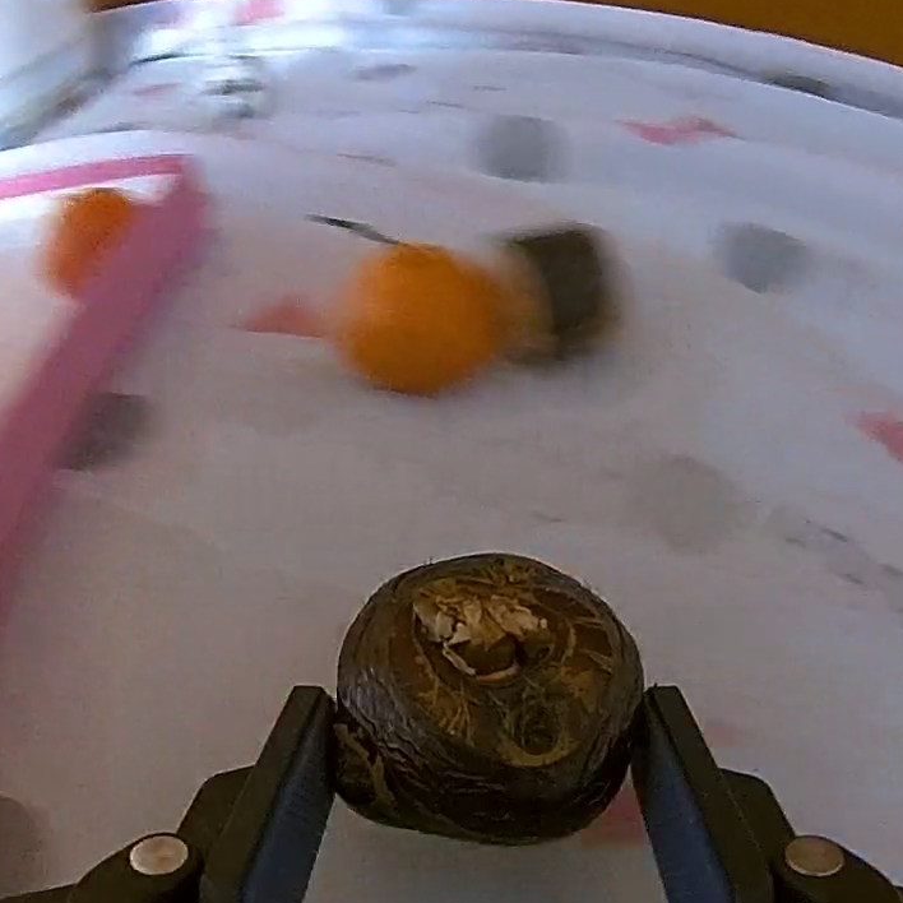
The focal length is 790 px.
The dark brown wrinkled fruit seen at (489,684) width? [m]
The dark brown wrinkled fruit seen at (489,684): about 0.042 m.
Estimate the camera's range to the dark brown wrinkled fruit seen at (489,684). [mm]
102 mm from the camera.
